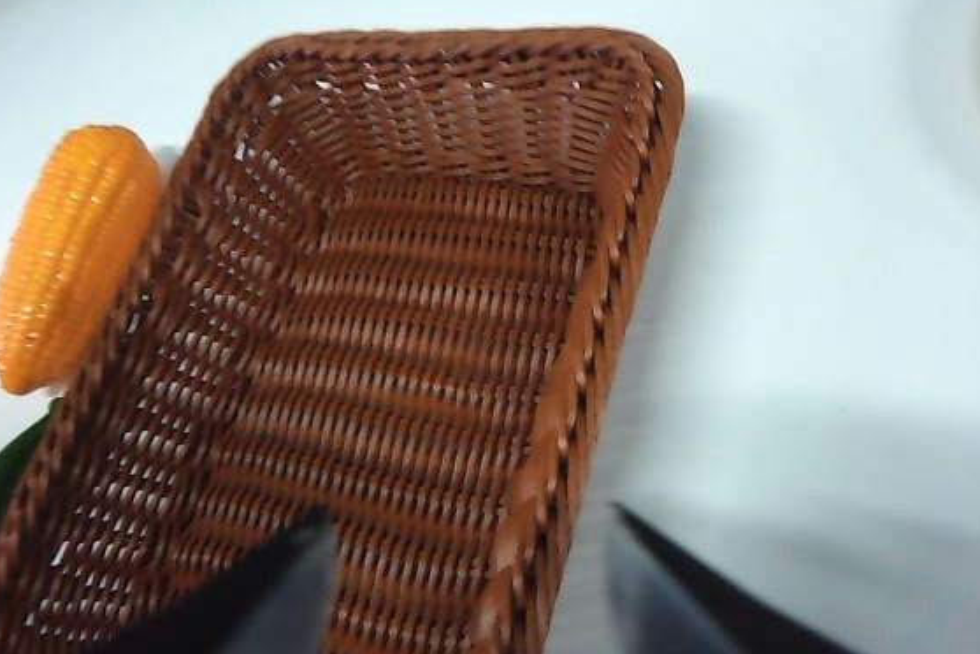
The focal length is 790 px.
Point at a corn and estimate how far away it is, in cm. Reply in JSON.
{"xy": [92, 206], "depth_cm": 35.7}
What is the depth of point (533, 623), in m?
0.22
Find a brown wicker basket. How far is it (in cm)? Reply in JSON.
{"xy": [369, 320], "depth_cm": 33.4}
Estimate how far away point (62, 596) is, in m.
0.29
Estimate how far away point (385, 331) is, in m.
0.33
